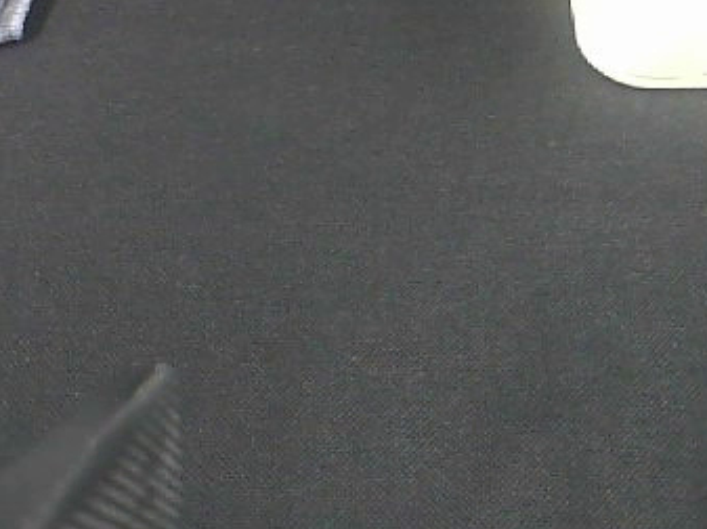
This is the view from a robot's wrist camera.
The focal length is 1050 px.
Tell me the distance from the camera to the spot at pixel (336, 7). No need to be exact.
Answer: About 50 centimeters.
I'd like to know the distance between the spot at pixel (336, 7) and the spot at pixel (261, 307). No need to be exact.
Answer: About 17 centimeters.
At what distance from the camera does the spot at pixel (529, 269) appear? No need to be exact.
Answer: About 42 centimeters.
how far away is the spot at pixel (277, 391) from the camera in this shot
No need to be exact.
Answer: About 39 centimeters.
what is distance of the spot at pixel (538, 145) to the camera
No need to be exact.
Answer: About 45 centimeters.
Along the viewing direction, how far away is the spot at pixel (116, 301)? No need to be exact.
Answer: About 42 centimeters.
Report the point-to-point distance between the spot at pixel (529, 269) and the spot at pixel (277, 391). No need to be exact.
Answer: About 11 centimeters.
Tell me the distance from the viewpoint to the spot at pixel (261, 307). No need to be exact.
Answer: About 41 centimeters.
